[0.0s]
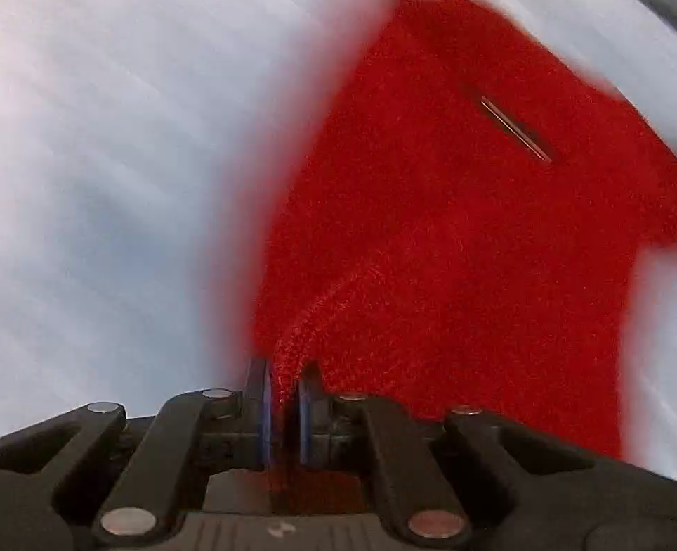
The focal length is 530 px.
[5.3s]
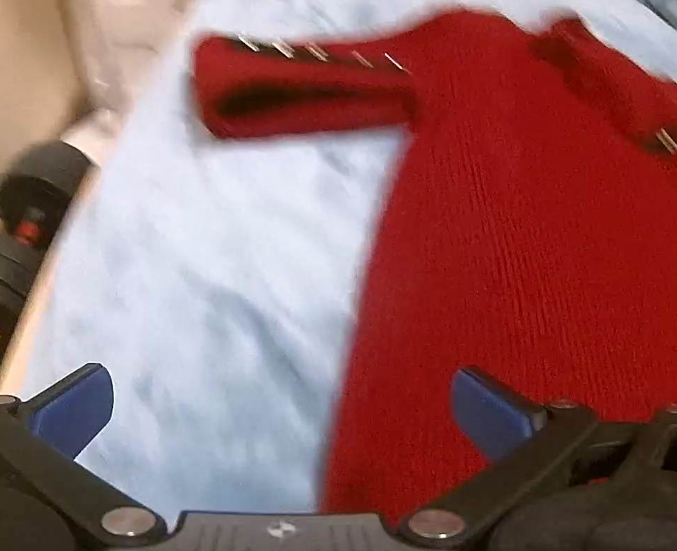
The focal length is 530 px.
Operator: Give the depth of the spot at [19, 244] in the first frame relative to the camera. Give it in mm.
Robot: 288 mm
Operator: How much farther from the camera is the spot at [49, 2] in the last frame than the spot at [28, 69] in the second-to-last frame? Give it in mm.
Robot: 504 mm
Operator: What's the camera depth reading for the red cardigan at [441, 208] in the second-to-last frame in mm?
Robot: 322 mm
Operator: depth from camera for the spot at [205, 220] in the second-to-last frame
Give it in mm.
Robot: 326 mm
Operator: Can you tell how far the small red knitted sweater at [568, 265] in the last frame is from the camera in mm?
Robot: 329 mm
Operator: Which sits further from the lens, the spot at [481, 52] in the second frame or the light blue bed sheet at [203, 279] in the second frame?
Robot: The spot at [481, 52] in the second frame
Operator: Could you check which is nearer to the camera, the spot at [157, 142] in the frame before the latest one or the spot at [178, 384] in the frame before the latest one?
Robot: The spot at [178, 384] in the frame before the latest one
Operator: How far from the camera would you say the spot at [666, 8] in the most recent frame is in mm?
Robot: 846 mm
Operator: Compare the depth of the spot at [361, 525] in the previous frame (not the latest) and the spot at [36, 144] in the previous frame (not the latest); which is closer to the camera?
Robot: The spot at [361, 525] in the previous frame (not the latest)
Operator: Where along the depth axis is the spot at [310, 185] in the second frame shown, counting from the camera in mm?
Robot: 380 mm
